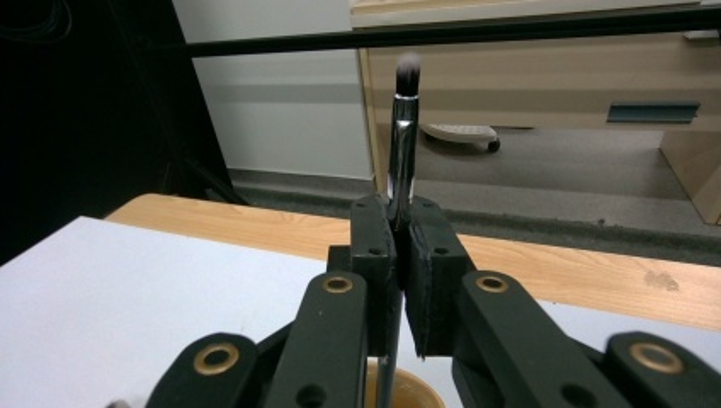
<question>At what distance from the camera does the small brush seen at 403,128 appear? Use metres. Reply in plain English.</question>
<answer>The range from the camera to the small brush seen at 403,128 is 0.089 metres.</answer>
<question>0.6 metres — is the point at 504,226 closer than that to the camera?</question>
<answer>no</answer>
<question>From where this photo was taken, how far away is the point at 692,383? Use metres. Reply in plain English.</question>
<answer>The camera is separated from the point at 692,383 by 0.049 metres.</answer>
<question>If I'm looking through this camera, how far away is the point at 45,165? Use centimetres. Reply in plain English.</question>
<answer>The point at 45,165 lies at roughly 113.3 centimetres from the camera.</answer>
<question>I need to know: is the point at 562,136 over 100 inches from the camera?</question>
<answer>no</answer>
